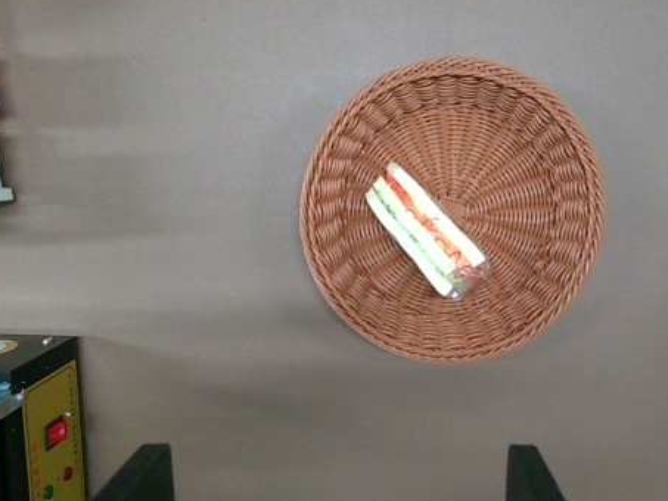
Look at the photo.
Can you tell how far the wicker basket at (561, 286) is from the camera?
1: 571 millimetres
2: 1044 millimetres
1: 571 millimetres
Check: the wicker basket at (561, 286) lies to the left of the end effector?
1: Yes
2: No
2: No
